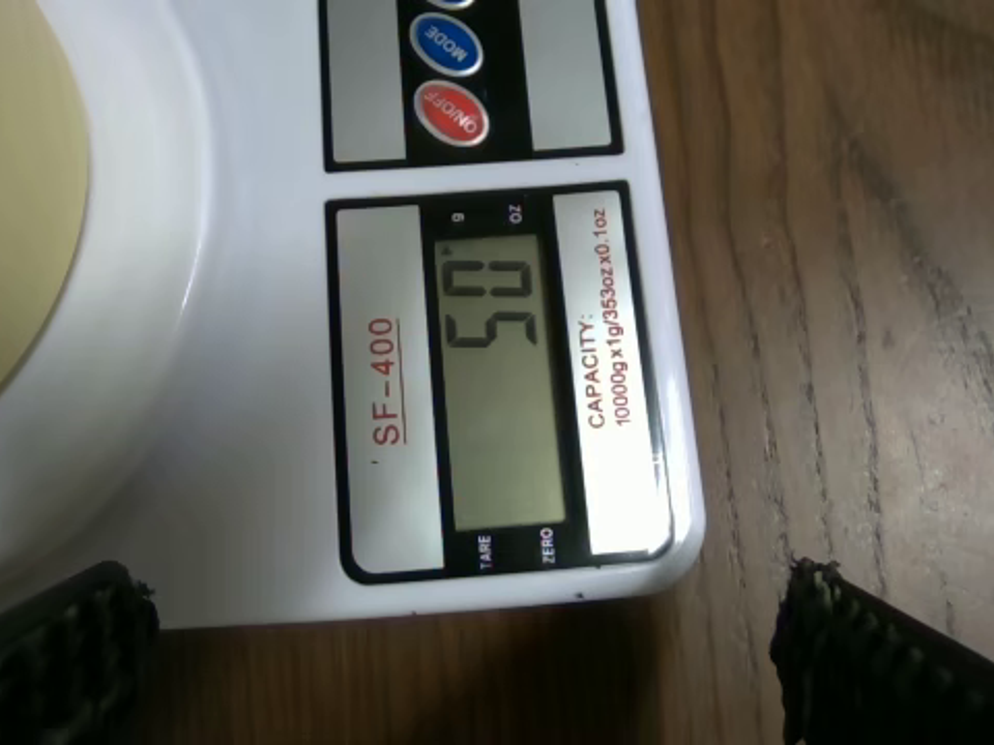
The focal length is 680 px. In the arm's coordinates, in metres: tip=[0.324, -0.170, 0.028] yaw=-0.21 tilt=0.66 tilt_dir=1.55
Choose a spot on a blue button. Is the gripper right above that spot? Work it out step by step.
Blue button: at (446, 42)
Where the gripper would land: (477, 596)
Error right in the image ≈ -0.006 m
Error up in the image ≈ 0.102 m
Image right, in the arm's axes = (cos(yaw), sin(yaw)) = (cos(-0.21), sin(-0.21)) = (0.978, -0.208)
Image up, in the arm's axes = (-sin(yaw), cos(yaw)) = (0.208, 0.978)
Move = error right × image right + error up × image up = -0.006 × (0.978, -0.208) + 0.102 × (0.208, 0.978) = (0.015, 0.101) m
New position = tip + move = (0.324, -0.170) + (0.015, 0.101) = (0.339, -0.069) m
Distance to move = √(0.015² + 0.101²) = 0.102 m
Lined up (within 0.02 m)? 0.102 ≥ 0.02, so no
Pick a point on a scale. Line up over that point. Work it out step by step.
Scale: at (338, 414)
Where the gripper would land: (477, 596)
Error right in the image ≈ -0.024 m
Error up in the image ≈ 0.030 m
Image right, in the arm's axes = (cos(yaw), sin(yaw)) = (cos(-0.21), sin(-0.21)) = (0.978, -0.208)
Image up, in the arm's axes = (-sin(yaw), cos(yaw)) = (0.208, 0.978)
Move = error right × image right + error up × image up = -0.024 × (0.978, -0.208) + 0.030 × (0.208, 0.978) = (-0.017, 0.034) m
New position = tip + move = (0.324, -0.170) + (-0.017, 0.034) = (0.307, -0.136) m
Distance to move = √((-0.017)² + 0.034²) = 0.038 m
Already lined up (within 0.02 m)? 0.038 ≥ 0.02, so no
